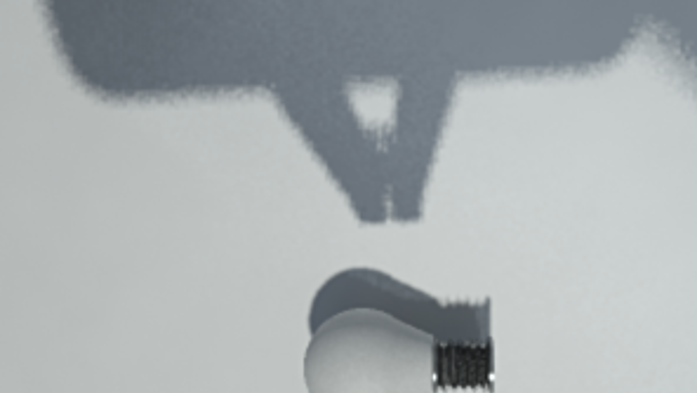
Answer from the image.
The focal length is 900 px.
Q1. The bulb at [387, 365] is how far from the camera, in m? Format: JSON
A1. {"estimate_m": 0.238}

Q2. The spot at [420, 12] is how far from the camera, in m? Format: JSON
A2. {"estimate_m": 0.247}

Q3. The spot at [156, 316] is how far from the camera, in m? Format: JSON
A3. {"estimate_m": 0.274}

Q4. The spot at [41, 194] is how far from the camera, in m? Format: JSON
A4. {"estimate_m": 0.271}

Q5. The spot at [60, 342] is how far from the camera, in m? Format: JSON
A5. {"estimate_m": 0.280}

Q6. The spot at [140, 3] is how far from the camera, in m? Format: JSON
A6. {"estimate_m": 0.256}

